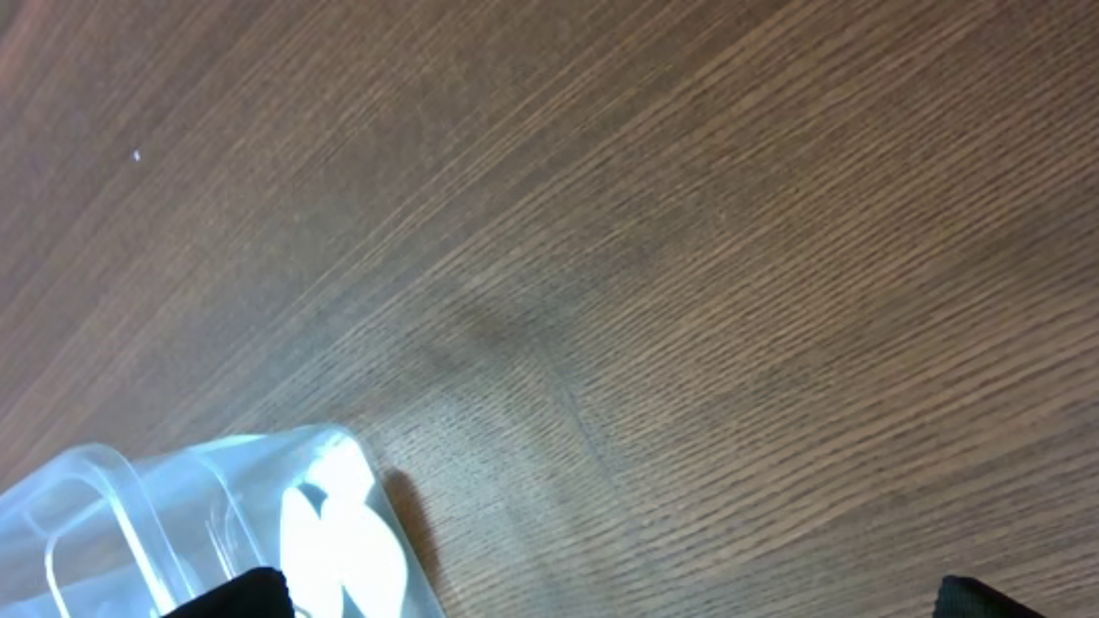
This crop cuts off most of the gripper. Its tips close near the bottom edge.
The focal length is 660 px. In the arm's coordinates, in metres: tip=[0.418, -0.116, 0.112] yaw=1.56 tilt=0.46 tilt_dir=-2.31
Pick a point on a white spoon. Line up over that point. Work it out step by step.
White spoon: at (362, 539)
Going straight down, the gripper lands at: (750, 427)
Error right in the picture: about -0.152 m
Error up in the picture: about -0.058 m
Picture right, in the arm's axes = (cos(yaw), sin(yaw)) = (cos(1.56), sin(1.56)) = (0.011, 1.000)
Picture up, in the arm's axes = (-sin(yaw), cos(yaw)) = (-1.000, 0.011)
Move = error right * picture right + error up * picture up = -0.152 * (0.011, 1.000) + (-0.058) * (-1.000, 0.011) = (0.056, -0.153) m
New position = tip + move = (0.418, -0.116) + (0.056, -0.153) = (0.474, -0.269) m
Length of the move = sqrt(0.056^2 + (-0.153)^2) = 0.163 m
Lined up to begin with (within 0.02 m)? 0.163 >= 0.02, so no
